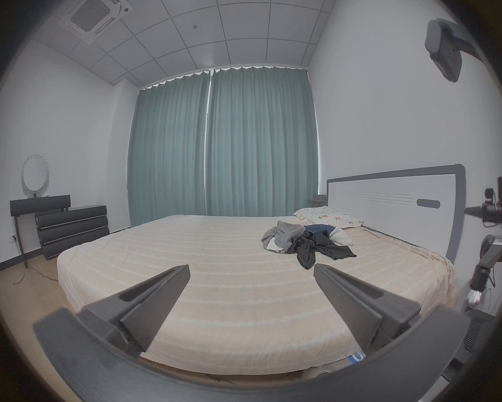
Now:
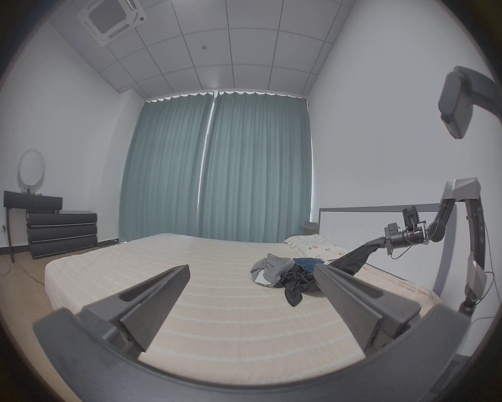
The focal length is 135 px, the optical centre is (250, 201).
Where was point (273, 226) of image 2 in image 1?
[281, 200]
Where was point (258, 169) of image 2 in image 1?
[262, 144]
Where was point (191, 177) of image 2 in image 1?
[195, 158]
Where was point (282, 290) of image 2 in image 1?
[294, 255]
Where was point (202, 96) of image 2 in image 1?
[198, 76]
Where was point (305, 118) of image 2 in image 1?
[307, 90]
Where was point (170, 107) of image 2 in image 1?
[166, 91]
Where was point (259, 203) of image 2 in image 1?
[266, 178]
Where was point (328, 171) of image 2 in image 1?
[334, 141]
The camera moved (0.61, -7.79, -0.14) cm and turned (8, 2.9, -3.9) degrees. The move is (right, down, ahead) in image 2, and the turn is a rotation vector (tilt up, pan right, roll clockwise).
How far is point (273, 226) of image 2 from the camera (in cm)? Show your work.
In image 1: (281, 200)
Lens distortion: small
Without the rotation = (281, 200) rotated by (-8, -2.9, 3.9) degrees = (273, 221)
Parallax in y = 221 - 226 = -5 px, too small to triangulate
Estimated depth ≈ 194.5 cm
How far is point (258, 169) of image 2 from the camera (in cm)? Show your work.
In image 1: (262, 144)
Lens distortion: small
Without the rotation = (262, 144) rotated by (-8, -2.9, 3.9) degrees = (258, 166)
Parallax in y = 166 - 169 = -3 px, too small to triangulate
Estimated depth ≈ 198.4 cm
